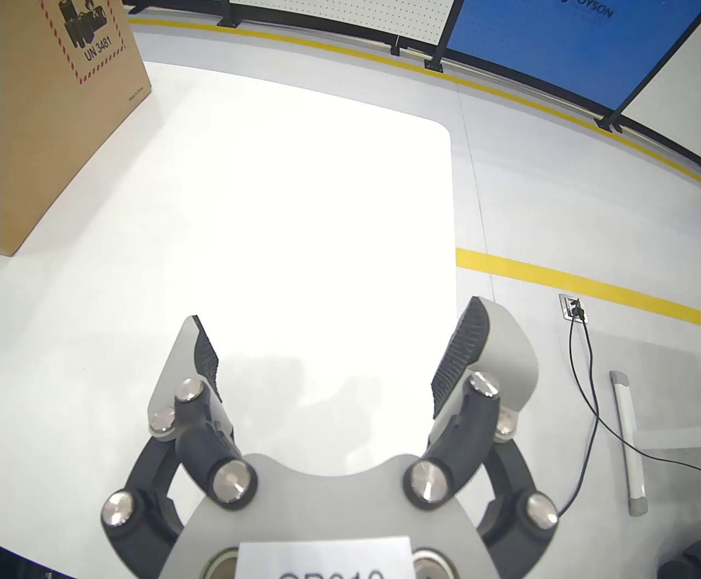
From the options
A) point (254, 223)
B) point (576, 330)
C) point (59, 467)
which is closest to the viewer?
point (59, 467)

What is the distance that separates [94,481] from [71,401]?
0.201ft

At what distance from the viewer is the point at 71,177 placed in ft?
0.891

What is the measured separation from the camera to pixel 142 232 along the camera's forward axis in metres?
0.261

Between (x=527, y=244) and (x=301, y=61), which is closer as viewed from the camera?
(x=527, y=244)

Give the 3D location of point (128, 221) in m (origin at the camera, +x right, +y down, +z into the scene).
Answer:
(-0.219, -0.074, 0.263)

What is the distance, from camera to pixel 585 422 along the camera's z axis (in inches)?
33.22

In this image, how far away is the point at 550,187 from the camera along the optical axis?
137.1 centimetres

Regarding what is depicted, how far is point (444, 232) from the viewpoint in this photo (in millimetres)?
313

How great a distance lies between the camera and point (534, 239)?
3.846 ft

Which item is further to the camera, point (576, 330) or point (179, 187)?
point (576, 330)

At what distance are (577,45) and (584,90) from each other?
1.139 ft

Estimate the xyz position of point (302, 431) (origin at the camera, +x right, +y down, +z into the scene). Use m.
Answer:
(-0.031, 0.106, 0.203)

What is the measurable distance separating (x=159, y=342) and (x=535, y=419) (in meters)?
1.045

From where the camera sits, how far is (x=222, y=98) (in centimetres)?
36.5

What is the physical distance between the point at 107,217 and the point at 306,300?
0.735 feet

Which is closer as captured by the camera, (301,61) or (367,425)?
(367,425)

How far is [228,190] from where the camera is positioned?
0.298 metres

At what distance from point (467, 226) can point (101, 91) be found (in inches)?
46.92

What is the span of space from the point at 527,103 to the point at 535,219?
123.3cm

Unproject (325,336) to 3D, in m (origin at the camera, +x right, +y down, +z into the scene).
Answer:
(-0.016, 0.041, 0.240)

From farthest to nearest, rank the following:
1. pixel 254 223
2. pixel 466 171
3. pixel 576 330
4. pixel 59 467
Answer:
1. pixel 466 171
2. pixel 576 330
3. pixel 254 223
4. pixel 59 467

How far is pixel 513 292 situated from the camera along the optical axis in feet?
3.346
